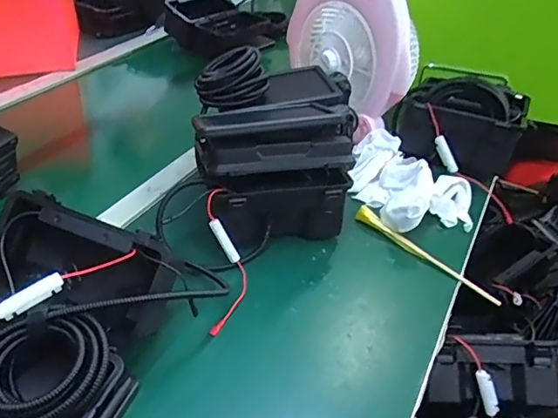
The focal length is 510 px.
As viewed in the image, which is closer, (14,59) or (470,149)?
(470,149)

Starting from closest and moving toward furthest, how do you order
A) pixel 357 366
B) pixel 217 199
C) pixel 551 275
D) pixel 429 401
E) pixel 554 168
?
pixel 357 366 → pixel 217 199 → pixel 429 401 → pixel 551 275 → pixel 554 168

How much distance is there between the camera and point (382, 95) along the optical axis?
0.824 metres

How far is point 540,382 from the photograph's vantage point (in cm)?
63.0

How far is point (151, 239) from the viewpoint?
1.506ft

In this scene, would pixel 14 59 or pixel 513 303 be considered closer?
pixel 513 303

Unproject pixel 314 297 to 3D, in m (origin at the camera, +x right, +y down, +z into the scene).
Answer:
(0.039, 0.100, 0.579)

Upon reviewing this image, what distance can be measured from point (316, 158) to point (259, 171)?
6.7 cm

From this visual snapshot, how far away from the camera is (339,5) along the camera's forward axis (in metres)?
0.816

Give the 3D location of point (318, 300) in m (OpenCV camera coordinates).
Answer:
(0.044, 0.103, 0.577)

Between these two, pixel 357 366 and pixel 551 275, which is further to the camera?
pixel 551 275

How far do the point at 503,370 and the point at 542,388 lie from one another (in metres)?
0.047

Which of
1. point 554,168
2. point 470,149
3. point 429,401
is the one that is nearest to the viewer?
point 429,401

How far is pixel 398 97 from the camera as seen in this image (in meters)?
0.756

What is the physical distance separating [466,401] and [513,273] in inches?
10.00

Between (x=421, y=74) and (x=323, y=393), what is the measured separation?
65.7 centimetres

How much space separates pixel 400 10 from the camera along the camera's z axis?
29.05 inches

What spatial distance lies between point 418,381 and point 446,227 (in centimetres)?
24.1

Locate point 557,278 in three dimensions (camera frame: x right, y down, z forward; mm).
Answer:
(458, 114, 873)

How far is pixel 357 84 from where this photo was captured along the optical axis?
2.776ft

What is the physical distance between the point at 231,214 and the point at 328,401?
0.742 ft

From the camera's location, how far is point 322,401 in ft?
1.569

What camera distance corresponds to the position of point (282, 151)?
0.583 meters
